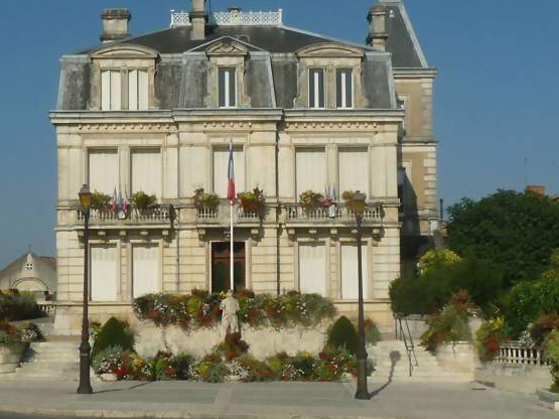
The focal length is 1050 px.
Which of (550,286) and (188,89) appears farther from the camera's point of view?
(188,89)

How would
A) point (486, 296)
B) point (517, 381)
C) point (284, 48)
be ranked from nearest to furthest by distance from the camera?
point (517, 381)
point (486, 296)
point (284, 48)

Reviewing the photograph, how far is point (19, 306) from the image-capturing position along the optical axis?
42.0m

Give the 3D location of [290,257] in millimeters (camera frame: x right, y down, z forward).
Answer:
(428, 1848, 40635)

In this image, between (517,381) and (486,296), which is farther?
(486,296)

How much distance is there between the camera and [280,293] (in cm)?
4035

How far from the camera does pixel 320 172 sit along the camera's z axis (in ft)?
135

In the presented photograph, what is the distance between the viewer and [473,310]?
3403 centimetres

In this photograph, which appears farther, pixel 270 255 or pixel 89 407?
pixel 270 255

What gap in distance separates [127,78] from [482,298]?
16.1 meters

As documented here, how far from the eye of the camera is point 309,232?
133 feet

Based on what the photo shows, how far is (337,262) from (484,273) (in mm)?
6363

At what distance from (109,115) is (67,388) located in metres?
13.8

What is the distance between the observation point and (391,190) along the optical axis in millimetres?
40913

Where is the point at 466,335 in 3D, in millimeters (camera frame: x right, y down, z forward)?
(5940, 4008, 33434)

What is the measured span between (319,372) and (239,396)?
499cm

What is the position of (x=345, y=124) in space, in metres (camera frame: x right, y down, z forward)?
(2.59, -3.32, 41.01)

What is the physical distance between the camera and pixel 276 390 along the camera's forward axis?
29875mm

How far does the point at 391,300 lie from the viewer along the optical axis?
40.0 m

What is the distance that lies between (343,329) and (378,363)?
1.57 m

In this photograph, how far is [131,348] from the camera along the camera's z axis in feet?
111

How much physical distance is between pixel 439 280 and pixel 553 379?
331 inches

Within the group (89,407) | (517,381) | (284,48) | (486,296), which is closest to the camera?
(89,407)
